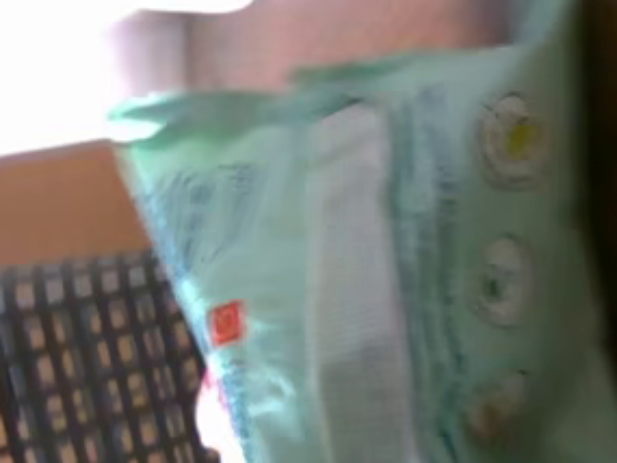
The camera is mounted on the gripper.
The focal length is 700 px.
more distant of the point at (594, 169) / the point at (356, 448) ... The point at (594, 169)
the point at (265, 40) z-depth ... 32.0 centimeters
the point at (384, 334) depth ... 7.5 centimeters
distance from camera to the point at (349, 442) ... 7.6 centimeters
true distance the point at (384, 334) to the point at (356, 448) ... 1.3 centimeters
